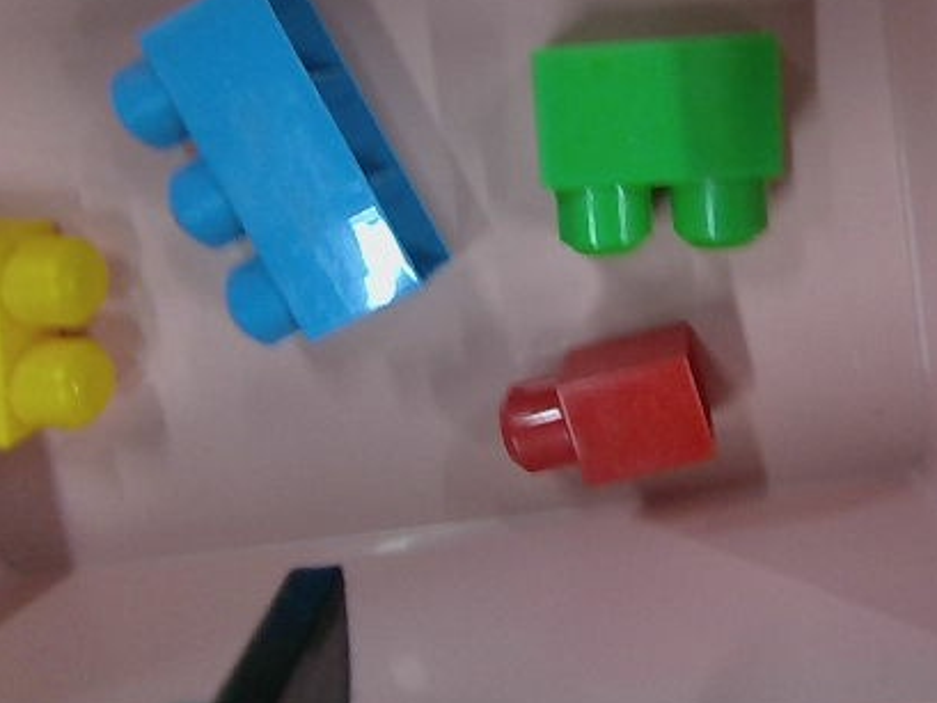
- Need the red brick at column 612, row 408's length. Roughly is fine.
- 6 cm.
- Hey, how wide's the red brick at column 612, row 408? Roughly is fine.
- 4 cm.
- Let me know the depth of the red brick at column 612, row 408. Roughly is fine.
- 29 cm.
